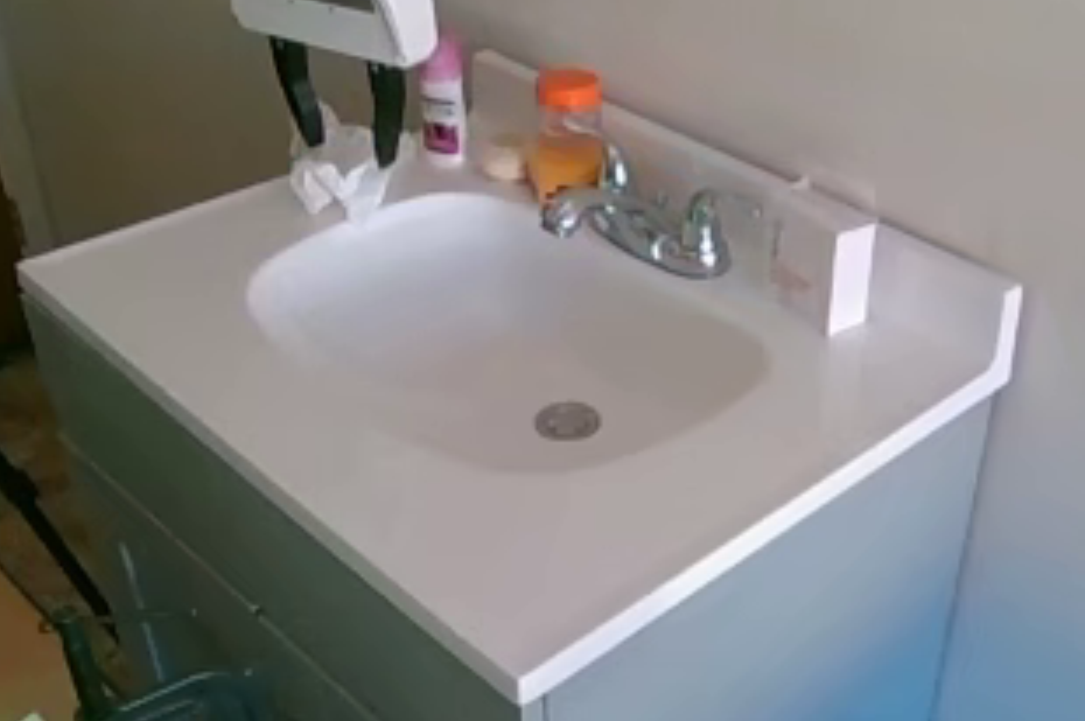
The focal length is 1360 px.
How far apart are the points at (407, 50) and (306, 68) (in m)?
0.148
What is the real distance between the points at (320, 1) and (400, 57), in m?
0.088
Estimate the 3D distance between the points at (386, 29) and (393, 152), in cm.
12.3
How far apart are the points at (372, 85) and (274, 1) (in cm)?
10.8
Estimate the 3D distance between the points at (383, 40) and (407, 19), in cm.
2.8
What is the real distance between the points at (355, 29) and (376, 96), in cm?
5.6
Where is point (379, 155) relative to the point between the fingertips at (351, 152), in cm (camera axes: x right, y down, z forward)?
3.3, 1.0, -3.6
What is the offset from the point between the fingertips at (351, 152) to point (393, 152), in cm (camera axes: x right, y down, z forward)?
4.2, 0.5, -2.7
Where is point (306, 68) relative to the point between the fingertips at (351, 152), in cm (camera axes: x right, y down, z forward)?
-3.4, -6.7, -1.9
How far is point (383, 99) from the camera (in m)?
1.107
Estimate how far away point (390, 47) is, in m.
1.059
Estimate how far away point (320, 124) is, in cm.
118.8
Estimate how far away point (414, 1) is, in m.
1.050
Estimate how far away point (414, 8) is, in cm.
105.1
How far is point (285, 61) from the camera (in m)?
1.149
